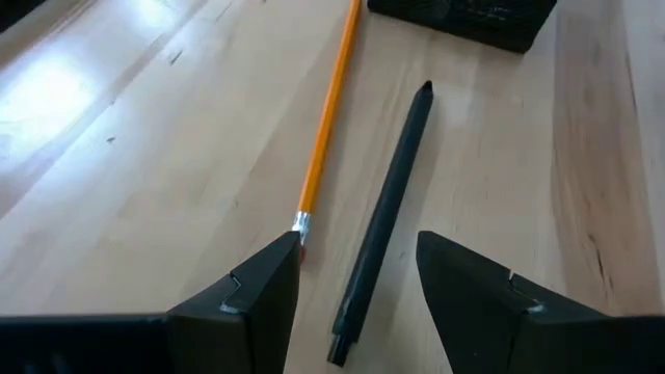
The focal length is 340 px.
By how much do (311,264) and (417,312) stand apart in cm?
4.6

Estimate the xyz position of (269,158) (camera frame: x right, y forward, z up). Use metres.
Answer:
(-0.032, 0.167, 0.016)

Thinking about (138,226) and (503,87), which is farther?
(503,87)

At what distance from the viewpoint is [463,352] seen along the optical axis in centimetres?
7.9

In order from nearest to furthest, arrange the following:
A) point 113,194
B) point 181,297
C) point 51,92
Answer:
point 181,297
point 113,194
point 51,92

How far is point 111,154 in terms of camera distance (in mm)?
165

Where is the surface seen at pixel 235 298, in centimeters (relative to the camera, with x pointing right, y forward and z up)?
(-1.8, 6.2, -2.0)

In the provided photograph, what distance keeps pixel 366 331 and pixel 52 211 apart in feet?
0.483

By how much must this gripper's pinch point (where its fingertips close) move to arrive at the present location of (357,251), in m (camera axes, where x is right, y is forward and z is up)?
(0.000, 0.034, -0.007)

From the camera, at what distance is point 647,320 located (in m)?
0.039

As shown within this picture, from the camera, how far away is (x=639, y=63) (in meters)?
0.208

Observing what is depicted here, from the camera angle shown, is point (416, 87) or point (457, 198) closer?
point (457, 198)

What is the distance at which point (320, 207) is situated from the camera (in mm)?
154

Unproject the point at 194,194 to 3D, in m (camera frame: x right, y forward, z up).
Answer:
(-0.065, 0.156, -0.002)

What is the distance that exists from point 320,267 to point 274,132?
75 mm

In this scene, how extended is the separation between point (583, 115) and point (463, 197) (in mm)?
94

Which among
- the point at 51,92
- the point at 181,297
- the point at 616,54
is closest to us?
the point at 181,297

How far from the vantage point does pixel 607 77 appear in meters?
0.202

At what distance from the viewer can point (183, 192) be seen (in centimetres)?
15.6

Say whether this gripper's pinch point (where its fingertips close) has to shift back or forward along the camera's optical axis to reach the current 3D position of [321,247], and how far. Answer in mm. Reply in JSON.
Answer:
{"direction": "forward", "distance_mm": 35}

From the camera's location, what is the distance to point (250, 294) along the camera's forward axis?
0.064 meters

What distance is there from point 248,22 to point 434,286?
0.668 feet

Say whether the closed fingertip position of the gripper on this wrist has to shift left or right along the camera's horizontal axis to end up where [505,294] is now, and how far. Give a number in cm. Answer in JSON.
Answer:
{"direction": "right", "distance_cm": 2.3}

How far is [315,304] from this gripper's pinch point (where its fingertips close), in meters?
0.039

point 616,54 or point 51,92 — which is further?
point 616,54

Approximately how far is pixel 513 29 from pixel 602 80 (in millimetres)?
62

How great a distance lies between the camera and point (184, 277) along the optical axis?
0.136 meters
